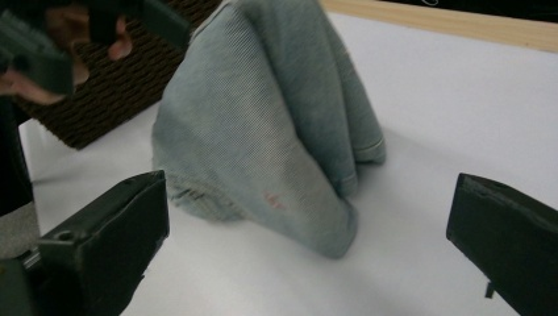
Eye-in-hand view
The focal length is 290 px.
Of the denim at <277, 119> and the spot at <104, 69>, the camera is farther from the spot at <104, 69>.
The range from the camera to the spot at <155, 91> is 16 inches.
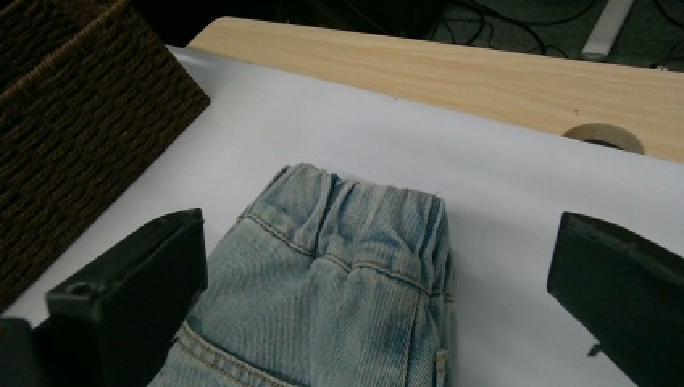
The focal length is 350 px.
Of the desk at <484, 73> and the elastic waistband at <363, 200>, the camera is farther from the desk.
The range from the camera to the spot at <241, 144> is 13 inches.
